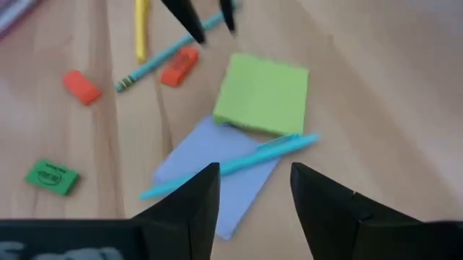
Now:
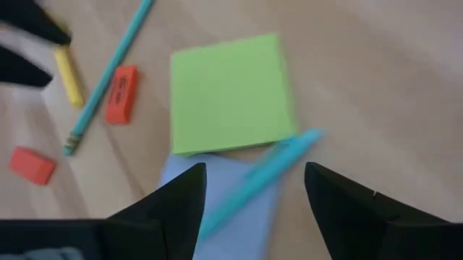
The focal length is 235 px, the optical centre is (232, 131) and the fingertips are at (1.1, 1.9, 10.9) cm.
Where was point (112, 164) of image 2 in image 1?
[153, 110]
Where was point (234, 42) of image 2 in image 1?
[280, 65]
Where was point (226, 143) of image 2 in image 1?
[253, 122]
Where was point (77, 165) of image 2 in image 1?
[121, 100]
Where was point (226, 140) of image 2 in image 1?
[252, 120]
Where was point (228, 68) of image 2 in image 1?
[270, 79]
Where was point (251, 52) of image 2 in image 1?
[289, 75]
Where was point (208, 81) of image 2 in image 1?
[254, 81]
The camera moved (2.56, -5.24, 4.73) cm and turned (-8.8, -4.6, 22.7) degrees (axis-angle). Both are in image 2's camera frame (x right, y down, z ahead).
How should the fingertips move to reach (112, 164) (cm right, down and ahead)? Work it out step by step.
Match in image 1: (153, 110)
Lens distortion: small
Corrected for the turn = (153, 110) rotated by (8.8, 4.6, -22.7) degrees = (163, 103)
Shift in y = 103 - 164 = -61 px
Pixels from centre = 103 - 131 = -28 px
Depth = (focal length * move down - pixels from centre * move ahead) / shift = (235 * (-5.24) - (-28) * 4.73) / (-61) = (-1231.4 - (-132.44)) / (-61) = -1098.96 / (-61) = 18.0 cm
Right of the camera = (x - centre x) * depth / focal length = (112 - 232) * 18.0 / 235 = -9.2 cm
Down from the camera = (y - centre y) * depth / focal length = (164 - 131) * 18.0 / 235 = 2.5 cm
From the fingertips = (right, down, depth) - fingertips = (-9.2, 2.5, 18.0) - (1.1, 1.9, 10.9) = (-10.3, 0.6, 7.1) cm
Between the fingers? no
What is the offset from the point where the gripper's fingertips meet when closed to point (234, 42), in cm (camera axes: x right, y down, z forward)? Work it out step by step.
Match in image 1: (280, 65)
Lens distortion: small
Corrected for the turn = (280, 65) rotated by (8.8, 4.6, -22.7) degrees = (264, 5)
Shift in y = 5 - 42 = -37 px
Pixels from centre = 5 - 131 = -126 px
Depth = (focal length * move down - pixels from centre * move ahead) / shift = (235 * (-5.24) - (-126) * 4.73) / (-37) = (-1231.4 - (-595.98)) / (-37) = -635.42 / (-37) = 17.2 cm
Right of the camera = (x - centre x) * depth / focal length = (234 - 232) * 17.2 / 235 = 0.1 cm
Down from the camera = (y - centre y) * depth / focal length = (42 - 131) * 17.2 / 235 = -6.5 cm
From the fingertips = (right, down, depth) - fingertips = (0.1, -6.5, 17.2) - (1.1, 1.9, 10.9) = (-1.0, -8.4, 6.3) cm
Between the fingers? no
